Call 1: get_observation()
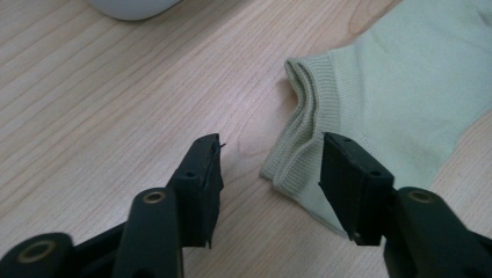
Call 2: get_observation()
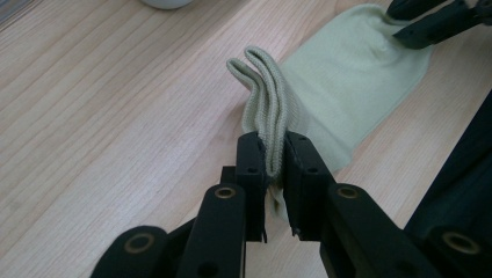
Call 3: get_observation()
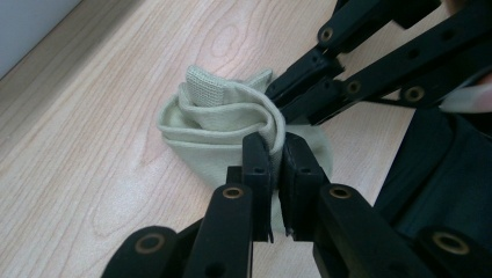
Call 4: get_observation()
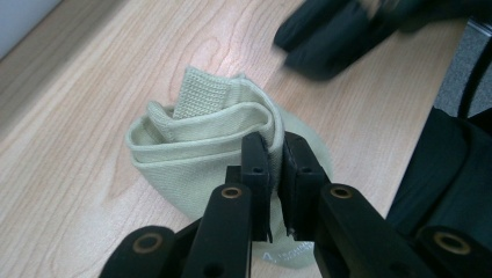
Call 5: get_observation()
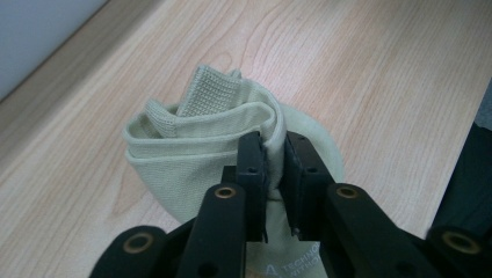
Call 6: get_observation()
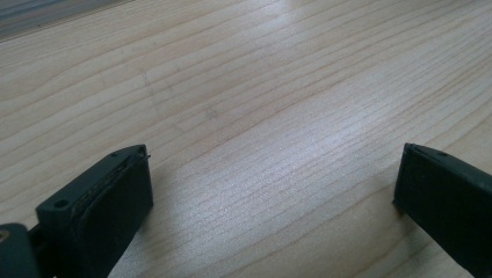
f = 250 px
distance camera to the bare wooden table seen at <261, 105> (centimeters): 11.5
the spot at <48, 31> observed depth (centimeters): 13.7
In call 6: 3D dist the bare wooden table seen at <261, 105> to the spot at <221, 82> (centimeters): 2.3
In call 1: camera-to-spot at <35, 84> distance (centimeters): 13.0
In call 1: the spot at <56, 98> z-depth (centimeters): 12.9
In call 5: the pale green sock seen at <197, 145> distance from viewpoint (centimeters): 8.7
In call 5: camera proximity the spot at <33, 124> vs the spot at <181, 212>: spot at <181, 212>
